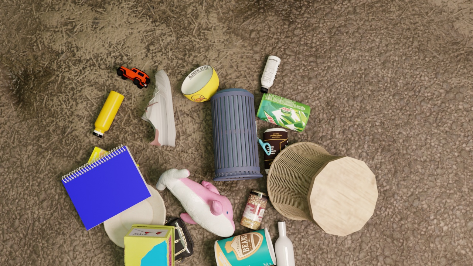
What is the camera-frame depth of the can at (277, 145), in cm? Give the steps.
Edges: (265, 130), (267, 173)
True span across the view ~ 12.6 cm
Span in the image = sqrt((267 - 265)**2 + (173 - 130)**2) = 43 px
Focal length ~ 340 px
Distance from the camera = focal length * true span / span in the image = 340 * 12.6 / 43 = 99.6 cm
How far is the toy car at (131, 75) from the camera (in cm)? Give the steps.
Edges: (118, 67), (148, 84)
True span across the view ~ 10.6 cm
Span in the image = sqrt((148 - 118)**2 + (84 - 67)**2) = 34 px
Distance from the camera = focal length * true span / span in the image = 340 * 10.6 / 34 = 106.0 cm
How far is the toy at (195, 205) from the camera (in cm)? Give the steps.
Edges: (156, 182), (235, 228)
True span across the view ~ 25.4 cm
Span in the image = sqrt((235 - 156)**2 + (228 - 182)**2) = 91 px
Distance from the camera = focal length * true span / span in the image = 340 * 25.4 / 91 = 94.9 cm
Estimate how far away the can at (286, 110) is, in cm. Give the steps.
Edges: (259, 104), (307, 120)
True span across the view ~ 15.1 cm
Span in the image = sqrt((307 - 259)**2 + (120 - 104)**2) = 51 px
Distance from the camera = focal length * true span / span in the image = 340 * 15.1 / 51 = 100.7 cm
